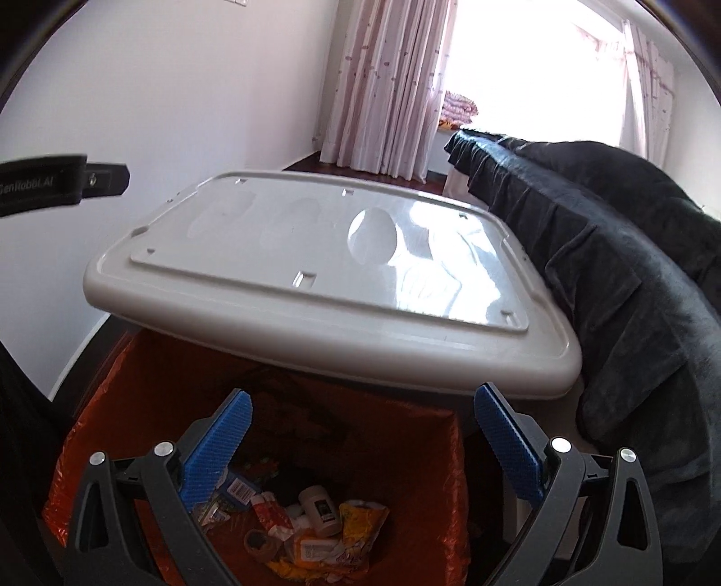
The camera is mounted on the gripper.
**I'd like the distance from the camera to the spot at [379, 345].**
21.7 cm.

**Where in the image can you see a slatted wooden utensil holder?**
Not visible.

